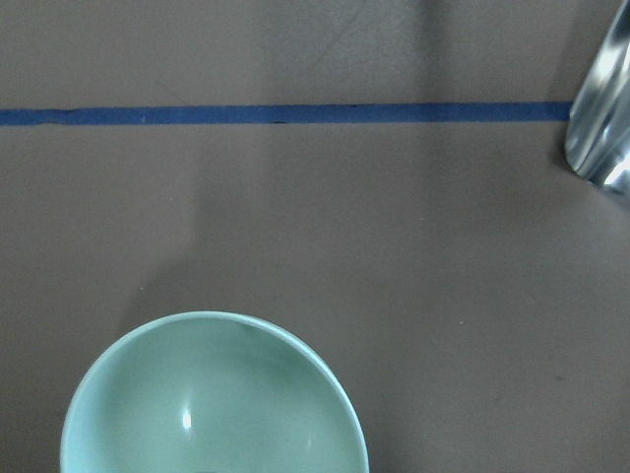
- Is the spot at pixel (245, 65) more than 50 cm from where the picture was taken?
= No.
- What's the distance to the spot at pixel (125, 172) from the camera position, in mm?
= 259
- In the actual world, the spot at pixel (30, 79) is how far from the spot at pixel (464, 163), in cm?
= 25.1
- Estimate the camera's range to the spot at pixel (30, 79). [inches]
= 10.4
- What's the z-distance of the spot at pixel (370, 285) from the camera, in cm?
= 24.6
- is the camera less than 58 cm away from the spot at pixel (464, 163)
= Yes.
